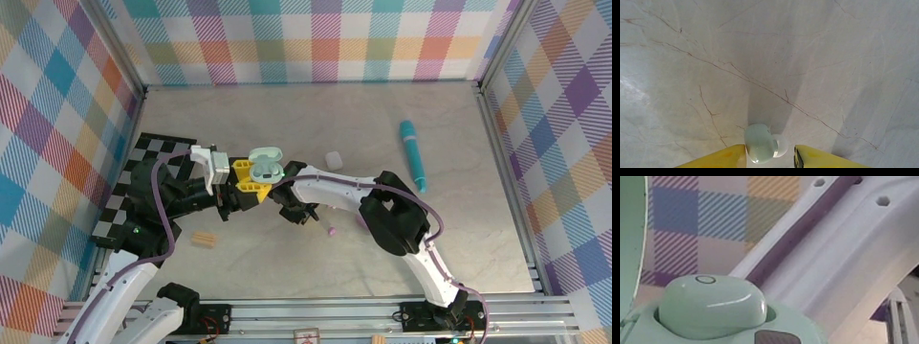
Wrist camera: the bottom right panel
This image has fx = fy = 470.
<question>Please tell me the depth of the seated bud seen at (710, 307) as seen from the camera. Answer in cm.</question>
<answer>Close to 8.5 cm.</answer>
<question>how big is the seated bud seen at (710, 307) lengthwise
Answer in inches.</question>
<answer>0.8 in or so.</answer>
